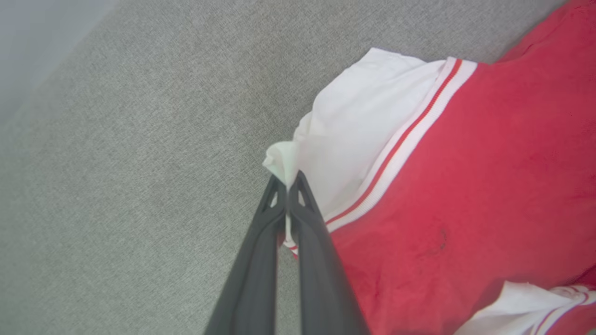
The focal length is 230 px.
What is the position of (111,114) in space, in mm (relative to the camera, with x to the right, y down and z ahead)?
(-139, -33, 169)

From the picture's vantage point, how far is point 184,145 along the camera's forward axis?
0.17m

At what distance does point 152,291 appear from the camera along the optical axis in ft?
0.57

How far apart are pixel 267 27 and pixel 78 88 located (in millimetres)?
154

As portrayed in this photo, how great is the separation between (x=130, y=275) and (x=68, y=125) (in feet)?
0.42

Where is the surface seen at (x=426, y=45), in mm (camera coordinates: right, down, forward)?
(89, -77, 153)

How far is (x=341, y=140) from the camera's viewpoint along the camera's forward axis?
0.15 m

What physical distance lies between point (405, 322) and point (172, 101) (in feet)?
0.75

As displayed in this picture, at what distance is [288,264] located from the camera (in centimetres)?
16.4

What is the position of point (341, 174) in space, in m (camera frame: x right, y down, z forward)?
(0.031, 0.011, 0.155)

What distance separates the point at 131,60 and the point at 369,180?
193 mm

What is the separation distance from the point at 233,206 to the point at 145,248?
78mm

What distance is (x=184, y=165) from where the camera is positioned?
16.6 centimetres

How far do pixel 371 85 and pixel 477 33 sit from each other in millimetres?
81

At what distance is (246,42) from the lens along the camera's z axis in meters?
0.16

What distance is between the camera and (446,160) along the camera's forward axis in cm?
15.4

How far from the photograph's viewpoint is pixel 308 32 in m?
0.16

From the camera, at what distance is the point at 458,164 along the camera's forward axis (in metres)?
0.15
